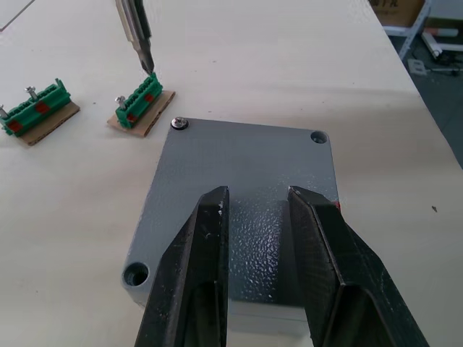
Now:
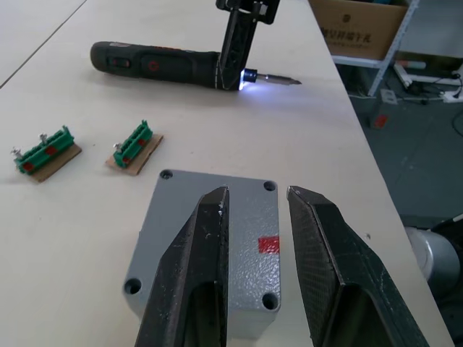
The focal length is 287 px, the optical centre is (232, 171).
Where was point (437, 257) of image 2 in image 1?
out of view
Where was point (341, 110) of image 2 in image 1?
[387, 63]
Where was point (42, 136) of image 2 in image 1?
[29, 89]
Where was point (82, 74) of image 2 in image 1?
[81, 27]
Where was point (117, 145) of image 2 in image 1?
[119, 99]
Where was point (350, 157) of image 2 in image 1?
[402, 116]
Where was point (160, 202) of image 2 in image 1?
[172, 159]
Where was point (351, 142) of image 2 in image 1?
[402, 98]
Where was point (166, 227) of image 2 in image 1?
[181, 191]
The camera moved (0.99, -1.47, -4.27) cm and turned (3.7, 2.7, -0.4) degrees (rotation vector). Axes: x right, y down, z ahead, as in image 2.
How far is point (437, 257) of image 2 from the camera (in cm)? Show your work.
In image 1: out of view, so can't triangulate
Estimated depth ≈ 31.9 cm
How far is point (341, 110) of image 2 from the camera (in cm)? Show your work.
In image 1: (387, 63)
Lens distortion: small
Without the rotation = (387, 63) rotated by (-3.7, -2.7, 0.4) degrees = (368, 87)
Disparity in x = 368 - 341 = 27 px
Pixels from centre = 368 - 232 = 136 px
Depth = (focal length × move right - pixels from centre × move ahead) / disparity = (287 × 0.99 - 136 × (-4.27)) / 27 = (284.13 - (-580.72)) / 27 = 864.85 / 27 = 32.0 cm
